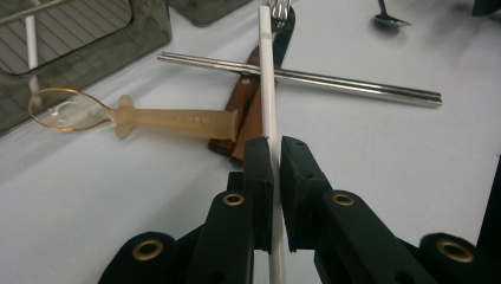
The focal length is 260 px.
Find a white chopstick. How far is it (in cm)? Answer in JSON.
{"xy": [277, 257], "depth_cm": 8.4}
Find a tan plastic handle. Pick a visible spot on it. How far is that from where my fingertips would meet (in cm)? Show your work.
Where the fingertips would meet: pixel (272, 159), depth ≈ 11.4 cm
Tan plastic handle: pixel (206, 123), depth ≈ 15.8 cm
Forward = object depth - fingertip depth = 15.8 - 11.4 = 4.4 cm
Right of the fingertips ≈ -3.7 cm
Down from the fingertips ≈ -1.9 cm
Distance = √(forward² + right² + down²) = √(4.4² + (-3.7)² + (-1.9)²) = 6.1 cm
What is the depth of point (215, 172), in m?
0.17
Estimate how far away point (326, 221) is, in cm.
6.7
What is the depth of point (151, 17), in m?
0.19
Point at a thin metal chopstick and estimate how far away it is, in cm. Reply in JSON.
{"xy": [416, 97], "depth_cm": 22.3}
